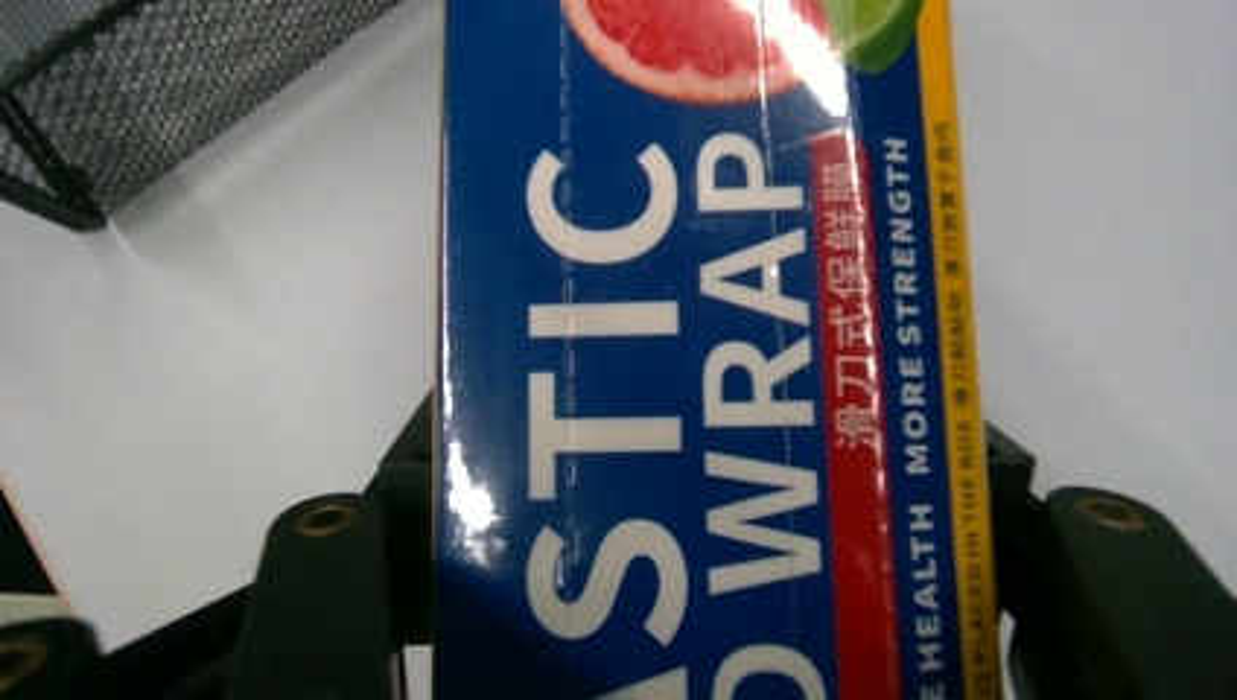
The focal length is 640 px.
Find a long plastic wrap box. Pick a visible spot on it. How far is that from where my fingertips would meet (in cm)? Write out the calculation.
Where the fingertips would meet: at (667, 386), depth ≈ 11.2 cm
Long plastic wrap box: at (701, 363), depth ≈ 7.4 cm
Ahead = object depth - fingertip depth = 7.4 - 11.2 = -3.8 cm
Right of the fingertips ≈ 0.1 cm
Down from the fingertips ≈ -0.5 cm
Total distance = sqrt(ahead^2 + right^2 + down^2) = sqrt((-3.8)^2 + 0.1^2 + (-0.5)^2) = 3.8 cm
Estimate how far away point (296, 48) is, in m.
0.205
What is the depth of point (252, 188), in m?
0.208
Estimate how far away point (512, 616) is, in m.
0.070
